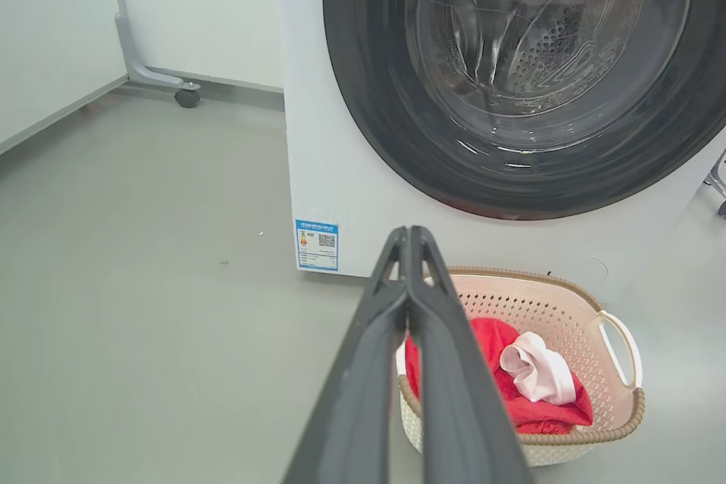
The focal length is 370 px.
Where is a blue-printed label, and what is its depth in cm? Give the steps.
Location: (315, 233)
Edge pixels: (296, 245), (337, 245)
Size in the image = 337 − 296 = 41 px
Actual size ≈ 6.9 cm
Depth = focal length × actual size ÷ size in the image = 370 × 6.9 ÷ 41 = 62.3 cm
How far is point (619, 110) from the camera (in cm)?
47.1
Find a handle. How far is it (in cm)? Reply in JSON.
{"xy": [606, 315], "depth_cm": 51.1}
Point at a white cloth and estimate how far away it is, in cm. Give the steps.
Location: (535, 364)
Edge pixels: (516, 340), (562, 404)
Size in the image = √((562 − 516)² + (404 − 340)²) = 79 px
Actual size ≈ 9.9 cm
Depth = focal length × actual size ÷ size in the image = 370 × 9.9 ÷ 79 = 46.4 cm
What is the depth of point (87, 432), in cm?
42.7
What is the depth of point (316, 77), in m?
0.454
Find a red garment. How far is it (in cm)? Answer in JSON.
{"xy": [538, 418], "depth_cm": 45.2}
